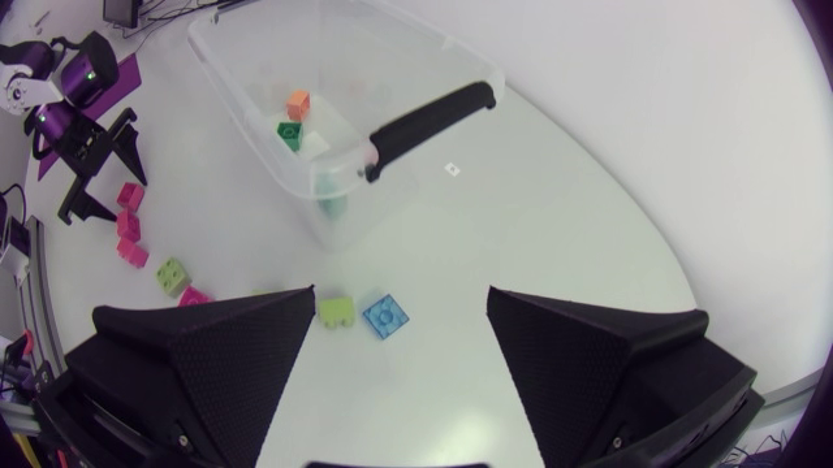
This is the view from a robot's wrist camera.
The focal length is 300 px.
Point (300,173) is eighteen centimetres above the tabletop.
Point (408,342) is zero centimetres above the tabletop.
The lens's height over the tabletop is twenty-nine centimetres.
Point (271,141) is eighteen centimetres above the tabletop.
